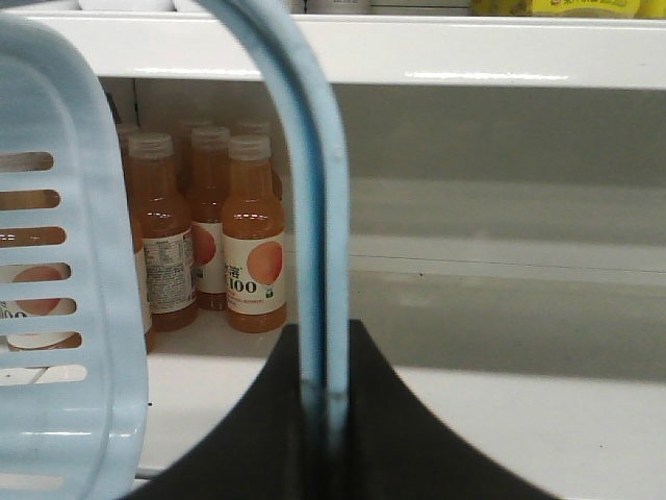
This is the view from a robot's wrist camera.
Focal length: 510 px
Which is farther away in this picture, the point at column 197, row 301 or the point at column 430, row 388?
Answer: the point at column 197, row 301
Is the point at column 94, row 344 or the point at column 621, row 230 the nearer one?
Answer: the point at column 94, row 344
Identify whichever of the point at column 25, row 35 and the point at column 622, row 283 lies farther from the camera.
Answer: the point at column 622, row 283
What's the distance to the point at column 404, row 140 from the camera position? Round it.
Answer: 59 centimeters
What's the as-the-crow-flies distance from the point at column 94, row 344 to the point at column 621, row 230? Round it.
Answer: 61 centimeters
